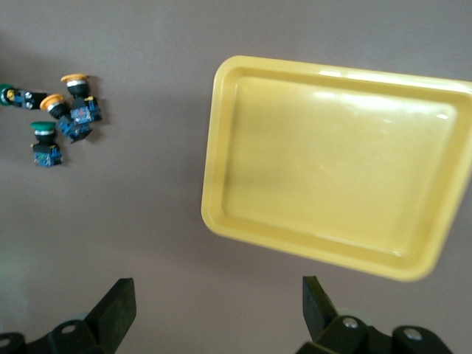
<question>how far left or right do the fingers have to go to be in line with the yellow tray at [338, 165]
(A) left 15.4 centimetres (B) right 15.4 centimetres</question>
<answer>B</answer>
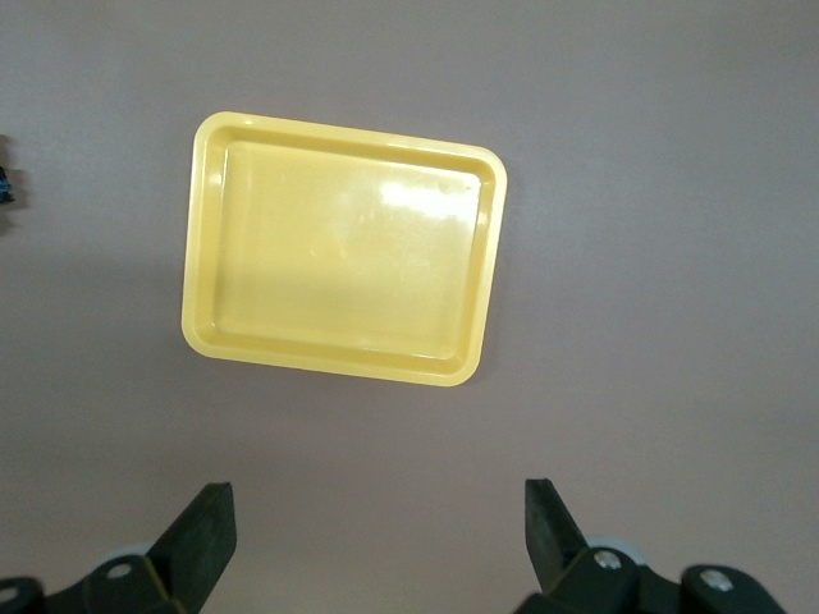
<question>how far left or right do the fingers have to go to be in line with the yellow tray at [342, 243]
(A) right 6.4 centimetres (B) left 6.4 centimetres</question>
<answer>B</answer>
